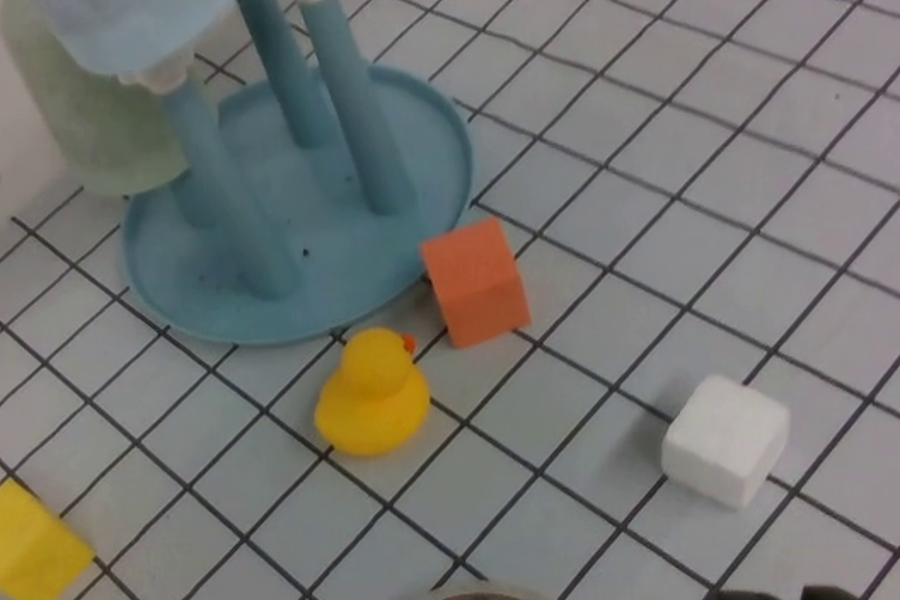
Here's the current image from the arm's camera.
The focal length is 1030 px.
Operator: Which side of the orange cube at pixel (476, 280), right or left as the camera sees it, would you poke so that it slides closer to the yellow cube at pixel (26, 553)?
Robot: right
Operator: A person stands opposite the camera, facing it. Is 'reach right from the orange cube at pixel (476, 280)' the right advice for getting the yellow cube at pixel (26, 553)?
Robot: yes
Operator: A graduated filter darkens the photo progressively toward its bottom edge. Which of the yellow cube at pixel (26, 553) or the orange cube at pixel (476, 280) gets darkened more?
Robot: the yellow cube
